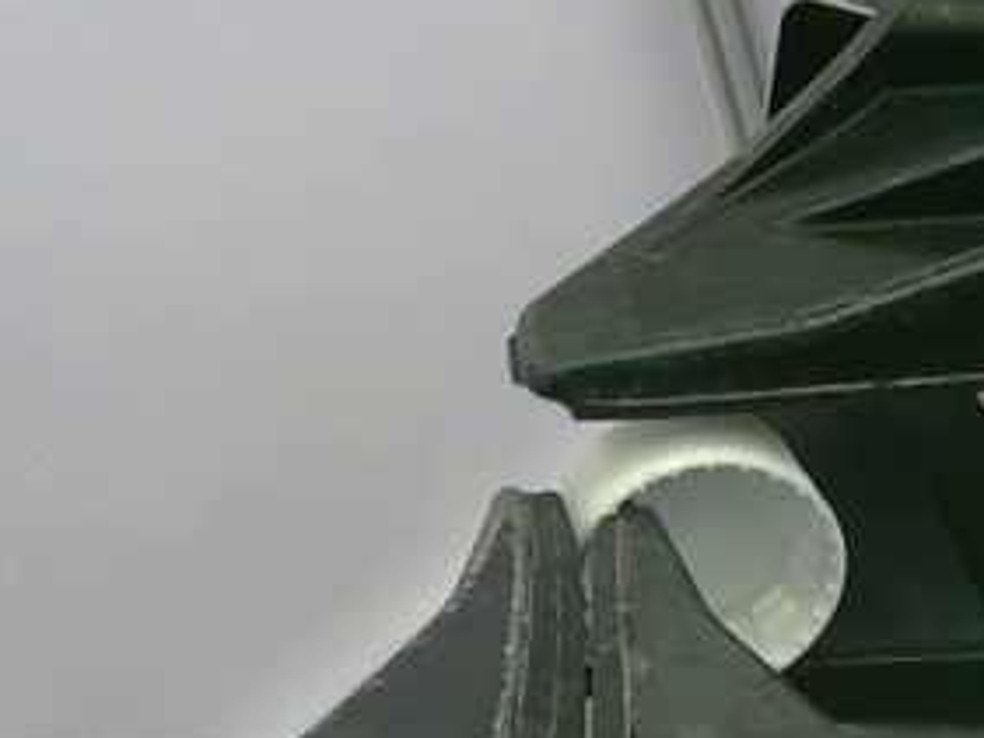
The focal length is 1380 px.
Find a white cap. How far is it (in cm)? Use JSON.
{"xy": [758, 533], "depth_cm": 15.1}
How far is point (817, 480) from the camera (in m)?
0.187
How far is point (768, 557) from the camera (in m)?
0.152
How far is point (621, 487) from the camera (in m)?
0.142
